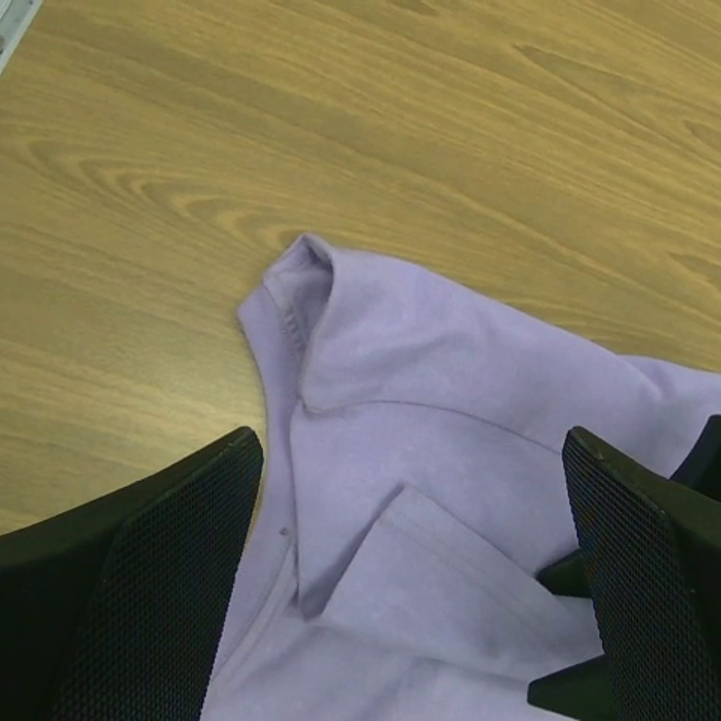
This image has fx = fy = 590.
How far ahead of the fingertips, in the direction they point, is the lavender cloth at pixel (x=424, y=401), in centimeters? About 9.5 centimeters, forward only.
